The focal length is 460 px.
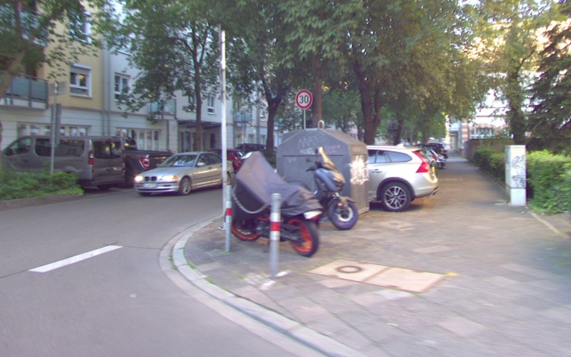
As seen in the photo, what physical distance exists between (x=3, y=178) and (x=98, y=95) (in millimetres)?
12664

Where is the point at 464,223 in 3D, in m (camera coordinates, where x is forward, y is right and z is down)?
(8.29, 3.24, 0.79)

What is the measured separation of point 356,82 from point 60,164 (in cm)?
1752

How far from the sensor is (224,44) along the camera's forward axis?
8066mm

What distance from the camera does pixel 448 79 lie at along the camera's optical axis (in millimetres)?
15768

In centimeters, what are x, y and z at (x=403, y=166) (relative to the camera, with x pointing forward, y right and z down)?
(1046, 271, -26)

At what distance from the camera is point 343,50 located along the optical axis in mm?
10557

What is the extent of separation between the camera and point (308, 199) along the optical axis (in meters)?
5.86

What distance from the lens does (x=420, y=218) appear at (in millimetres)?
8884

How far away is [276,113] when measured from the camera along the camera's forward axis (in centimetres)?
3320

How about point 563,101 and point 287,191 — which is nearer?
point 287,191

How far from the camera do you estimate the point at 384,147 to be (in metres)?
10.9

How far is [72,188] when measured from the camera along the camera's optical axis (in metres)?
15.5

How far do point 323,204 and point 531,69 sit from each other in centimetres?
2455

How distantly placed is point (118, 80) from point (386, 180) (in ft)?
70.5

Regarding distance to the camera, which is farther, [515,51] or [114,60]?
[114,60]

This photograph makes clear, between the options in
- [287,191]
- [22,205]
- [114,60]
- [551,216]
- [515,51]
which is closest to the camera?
[287,191]

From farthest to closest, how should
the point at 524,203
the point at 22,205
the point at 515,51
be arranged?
the point at 515,51, the point at 22,205, the point at 524,203

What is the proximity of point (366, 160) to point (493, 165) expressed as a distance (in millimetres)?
14090

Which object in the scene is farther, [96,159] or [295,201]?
[96,159]

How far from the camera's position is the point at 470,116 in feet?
57.3

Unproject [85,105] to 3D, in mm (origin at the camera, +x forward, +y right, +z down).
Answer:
(24652, -10460, -3753)

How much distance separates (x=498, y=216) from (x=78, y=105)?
2163 cm
